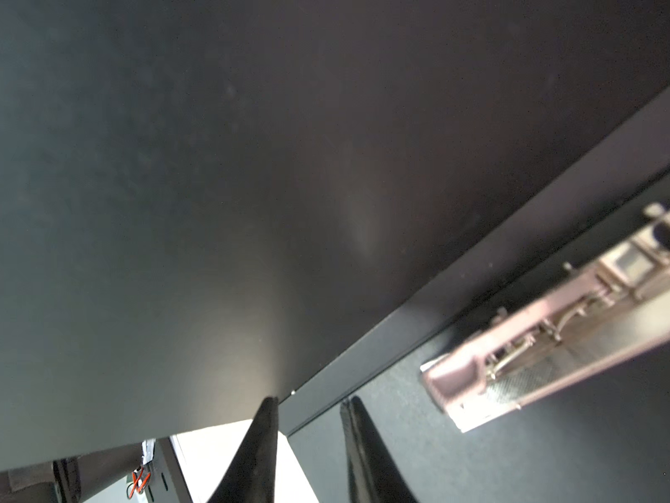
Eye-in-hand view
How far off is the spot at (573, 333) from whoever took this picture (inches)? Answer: 3.9 in
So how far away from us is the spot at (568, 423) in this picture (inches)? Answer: 4.2 in
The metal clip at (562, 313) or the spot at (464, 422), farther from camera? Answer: the spot at (464, 422)
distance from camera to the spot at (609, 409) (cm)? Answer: 10.0 cm
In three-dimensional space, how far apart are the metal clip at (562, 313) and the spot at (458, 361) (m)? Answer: 0.038 m
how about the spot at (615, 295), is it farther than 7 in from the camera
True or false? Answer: false
